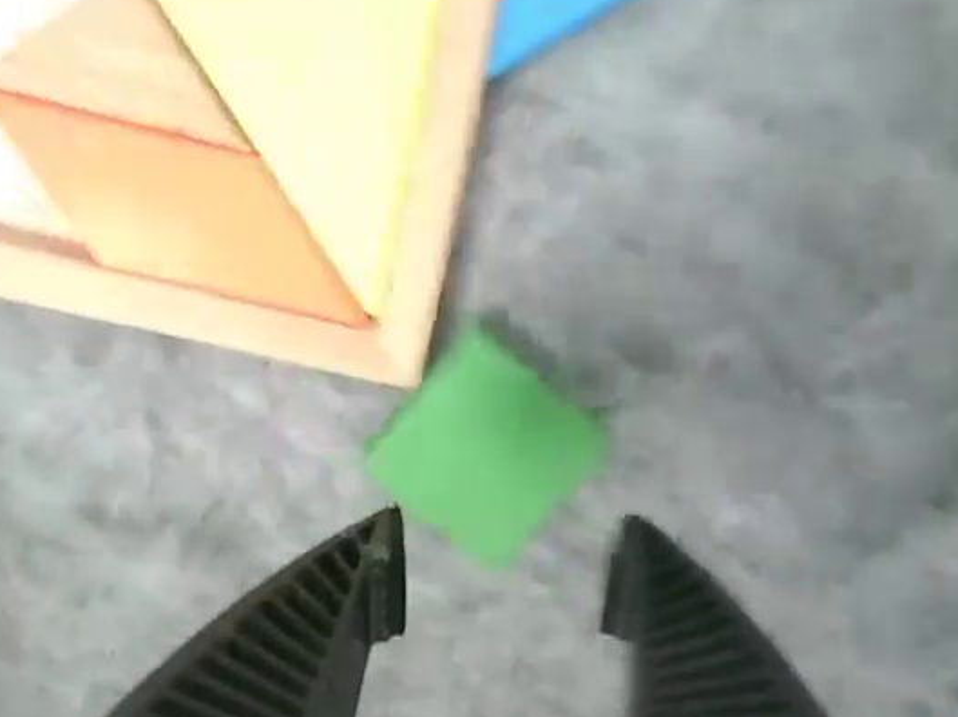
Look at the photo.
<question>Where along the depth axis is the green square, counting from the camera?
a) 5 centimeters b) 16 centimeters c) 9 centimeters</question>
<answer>b</answer>
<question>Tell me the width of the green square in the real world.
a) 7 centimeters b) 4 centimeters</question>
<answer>b</answer>
